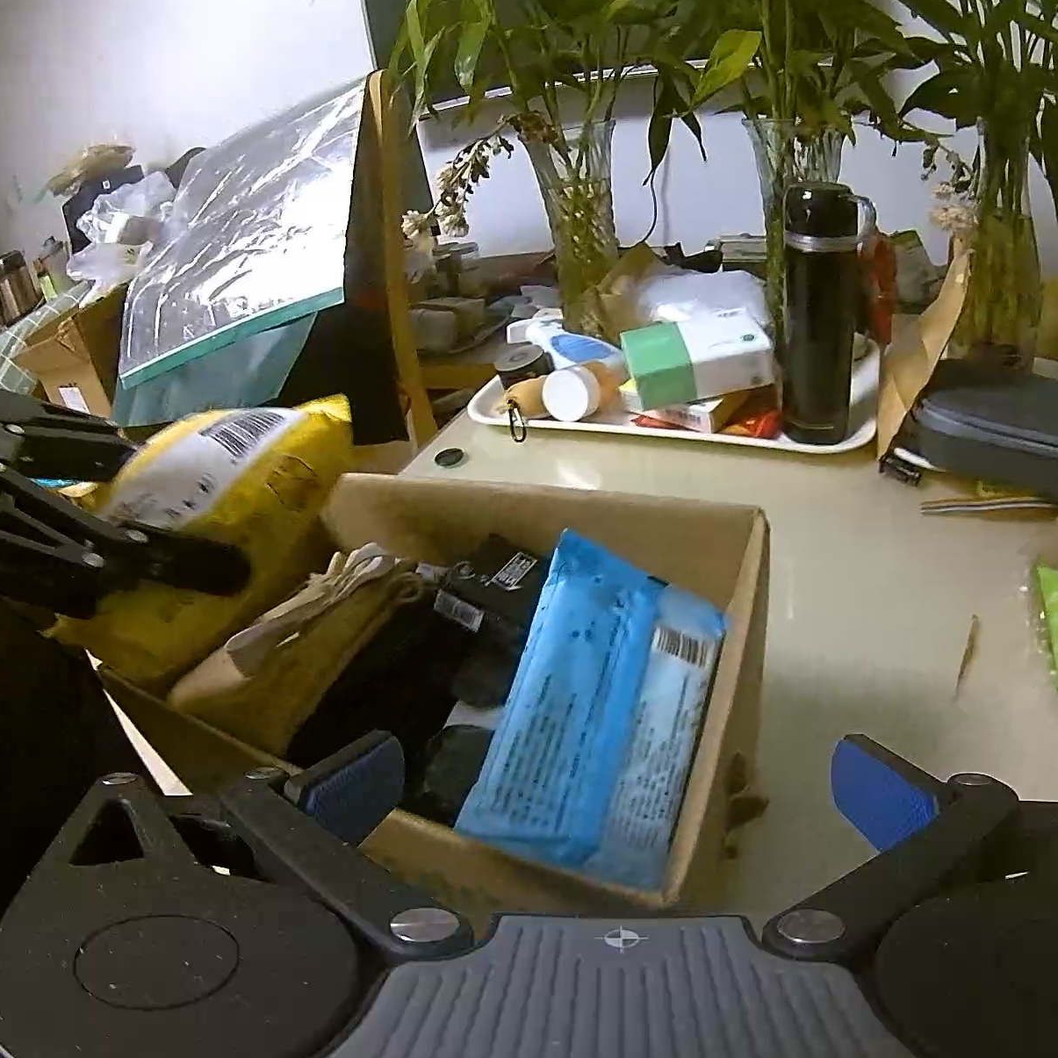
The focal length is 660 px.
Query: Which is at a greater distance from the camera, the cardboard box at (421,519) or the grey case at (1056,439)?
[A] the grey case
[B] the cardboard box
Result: A
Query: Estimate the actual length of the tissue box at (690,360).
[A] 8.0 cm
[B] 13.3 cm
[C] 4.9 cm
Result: B
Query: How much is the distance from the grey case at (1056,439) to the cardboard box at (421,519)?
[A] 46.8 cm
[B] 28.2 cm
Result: A
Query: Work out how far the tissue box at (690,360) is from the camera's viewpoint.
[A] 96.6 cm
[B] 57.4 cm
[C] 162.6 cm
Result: B
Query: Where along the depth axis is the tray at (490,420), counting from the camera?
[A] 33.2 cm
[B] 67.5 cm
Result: B
